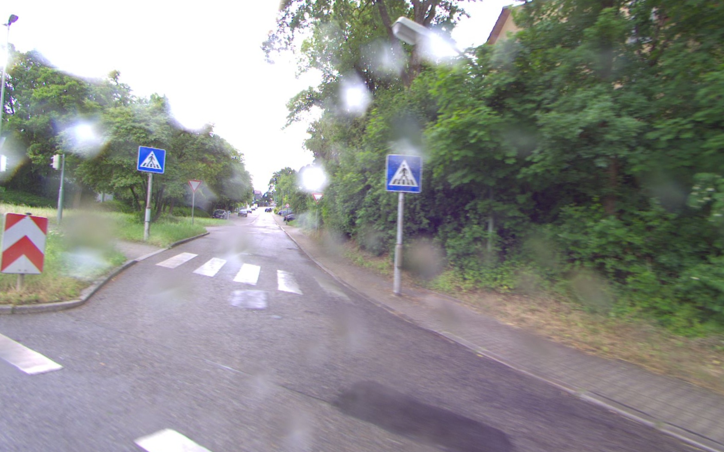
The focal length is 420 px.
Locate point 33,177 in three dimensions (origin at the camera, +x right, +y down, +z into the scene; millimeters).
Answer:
(-31968, -4510, 42729)

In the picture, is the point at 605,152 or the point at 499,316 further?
the point at 499,316

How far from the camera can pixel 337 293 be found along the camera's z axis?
989cm

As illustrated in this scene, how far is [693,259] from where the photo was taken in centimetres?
686

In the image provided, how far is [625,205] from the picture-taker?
317 inches

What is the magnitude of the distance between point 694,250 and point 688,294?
0.89 meters

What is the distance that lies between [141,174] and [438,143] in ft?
45.0

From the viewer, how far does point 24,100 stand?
3748cm

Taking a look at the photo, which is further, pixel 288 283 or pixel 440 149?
pixel 288 283

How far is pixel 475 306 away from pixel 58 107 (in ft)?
138

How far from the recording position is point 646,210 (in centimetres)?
814

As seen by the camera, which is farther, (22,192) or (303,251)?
(22,192)

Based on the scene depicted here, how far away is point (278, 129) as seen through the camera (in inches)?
1171

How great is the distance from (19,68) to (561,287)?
48772mm

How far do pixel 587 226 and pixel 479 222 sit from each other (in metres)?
3.10

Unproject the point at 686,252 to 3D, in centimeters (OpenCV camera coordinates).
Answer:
(545, 43, 690)

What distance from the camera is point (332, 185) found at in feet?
69.6

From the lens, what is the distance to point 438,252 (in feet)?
37.3

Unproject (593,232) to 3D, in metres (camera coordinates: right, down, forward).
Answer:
(4.21, 0.11, 7.56)

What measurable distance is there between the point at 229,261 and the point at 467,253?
24.7 feet

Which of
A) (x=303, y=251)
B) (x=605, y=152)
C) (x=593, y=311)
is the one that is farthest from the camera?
(x=303, y=251)

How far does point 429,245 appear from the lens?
12.2 metres

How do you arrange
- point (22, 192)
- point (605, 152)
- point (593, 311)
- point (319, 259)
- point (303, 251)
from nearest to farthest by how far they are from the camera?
point (605, 152) → point (593, 311) → point (319, 259) → point (303, 251) → point (22, 192)
